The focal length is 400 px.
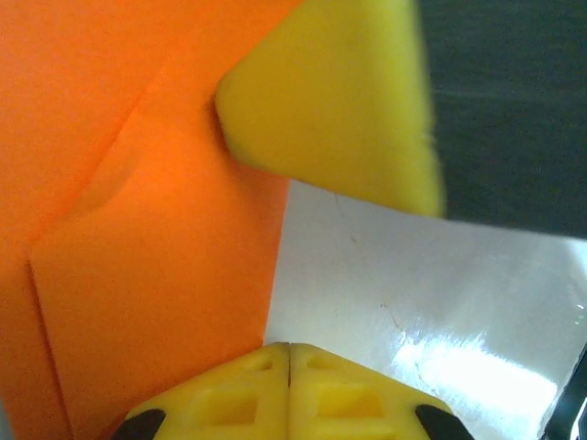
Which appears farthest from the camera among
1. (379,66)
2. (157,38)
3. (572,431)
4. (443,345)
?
(572,431)

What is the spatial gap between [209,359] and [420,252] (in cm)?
7.8

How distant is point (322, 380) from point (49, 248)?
51mm

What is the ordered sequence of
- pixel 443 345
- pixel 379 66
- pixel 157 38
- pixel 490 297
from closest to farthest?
1. pixel 379 66
2. pixel 157 38
3. pixel 443 345
4. pixel 490 297

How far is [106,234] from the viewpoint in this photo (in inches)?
2.59

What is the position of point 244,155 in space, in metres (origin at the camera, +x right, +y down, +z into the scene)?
(-0.008, -0.011, 0.069)

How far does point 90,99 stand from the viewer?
2.47 inches

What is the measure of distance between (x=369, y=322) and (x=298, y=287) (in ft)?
0.102

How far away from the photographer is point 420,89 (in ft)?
0.155

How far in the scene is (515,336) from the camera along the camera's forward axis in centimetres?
18.8

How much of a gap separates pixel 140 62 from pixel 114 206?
0.081 feet

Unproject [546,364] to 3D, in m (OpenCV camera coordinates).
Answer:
(0.136, 0.078, 0.219)

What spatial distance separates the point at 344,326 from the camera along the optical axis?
10.9cm

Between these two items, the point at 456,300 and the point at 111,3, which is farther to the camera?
the point at 456,300

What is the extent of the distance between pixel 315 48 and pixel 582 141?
0.034 m

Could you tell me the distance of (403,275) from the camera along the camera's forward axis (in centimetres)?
12.5

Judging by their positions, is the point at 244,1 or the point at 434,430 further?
the point at 244,1

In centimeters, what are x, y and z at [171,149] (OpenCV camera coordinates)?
(-2.2, -1.3, 7.2)

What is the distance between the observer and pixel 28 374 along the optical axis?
0.061 meters

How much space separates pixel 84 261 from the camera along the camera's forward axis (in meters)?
0.064

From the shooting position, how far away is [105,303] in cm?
6.7

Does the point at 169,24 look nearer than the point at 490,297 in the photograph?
Yes

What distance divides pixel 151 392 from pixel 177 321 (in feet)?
0.044
